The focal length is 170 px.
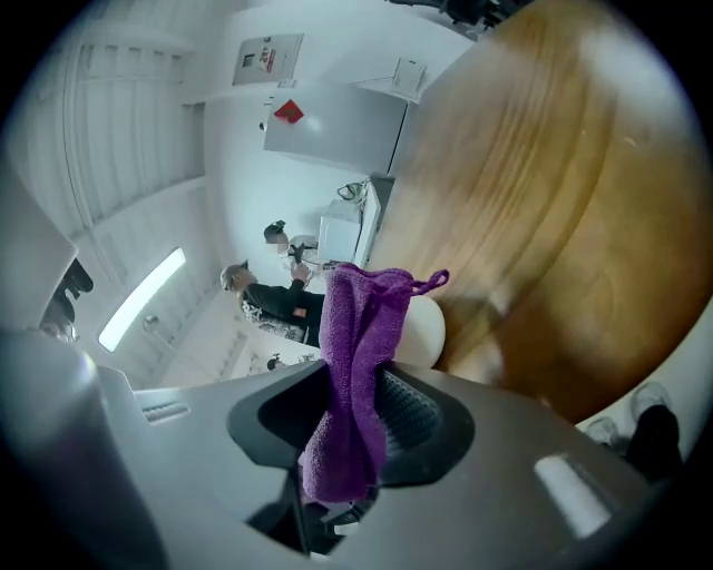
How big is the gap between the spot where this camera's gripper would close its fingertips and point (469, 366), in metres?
0.096

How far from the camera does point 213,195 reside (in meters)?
1.595

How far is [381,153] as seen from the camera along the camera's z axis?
0.942m

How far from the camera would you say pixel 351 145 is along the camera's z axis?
90.6cm

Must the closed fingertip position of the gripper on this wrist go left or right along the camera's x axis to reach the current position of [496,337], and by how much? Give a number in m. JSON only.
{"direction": "right", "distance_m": 0.103}

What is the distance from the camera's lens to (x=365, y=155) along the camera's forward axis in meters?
0.946

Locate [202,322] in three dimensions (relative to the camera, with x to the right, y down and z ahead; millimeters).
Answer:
(-3049, 801, 2605)

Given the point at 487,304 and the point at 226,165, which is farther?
the point at 226,165

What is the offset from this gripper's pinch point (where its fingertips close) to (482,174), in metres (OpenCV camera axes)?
(0.129, -0.157, 0.017)

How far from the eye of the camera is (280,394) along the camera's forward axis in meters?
0.061

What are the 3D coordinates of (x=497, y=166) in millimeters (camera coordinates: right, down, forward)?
(126, -104, 106)

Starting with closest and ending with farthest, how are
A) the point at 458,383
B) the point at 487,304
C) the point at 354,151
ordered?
the point at 458,383 < the point at 487,304 < the point at 354,151

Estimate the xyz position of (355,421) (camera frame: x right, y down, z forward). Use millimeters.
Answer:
(0, 86, 87)

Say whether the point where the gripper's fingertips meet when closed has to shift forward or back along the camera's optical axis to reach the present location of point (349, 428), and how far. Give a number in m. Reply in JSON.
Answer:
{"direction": "back", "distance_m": 0.020}

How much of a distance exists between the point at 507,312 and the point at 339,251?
3.695 feet

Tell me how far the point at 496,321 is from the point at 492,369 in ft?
0.109

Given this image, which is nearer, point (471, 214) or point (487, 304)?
point (487, 304)

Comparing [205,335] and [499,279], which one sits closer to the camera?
[499,279]

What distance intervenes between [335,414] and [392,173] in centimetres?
126.9

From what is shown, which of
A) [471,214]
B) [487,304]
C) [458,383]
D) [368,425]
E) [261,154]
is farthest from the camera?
[261,154]

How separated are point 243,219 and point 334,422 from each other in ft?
7.970

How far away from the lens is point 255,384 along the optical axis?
6.2 centimetres

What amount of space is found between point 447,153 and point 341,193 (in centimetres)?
154.8

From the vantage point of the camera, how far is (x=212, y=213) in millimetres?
1747

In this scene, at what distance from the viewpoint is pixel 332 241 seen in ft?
3.645

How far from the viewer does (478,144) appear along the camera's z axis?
128 millimetres

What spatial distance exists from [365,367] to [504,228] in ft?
0.457
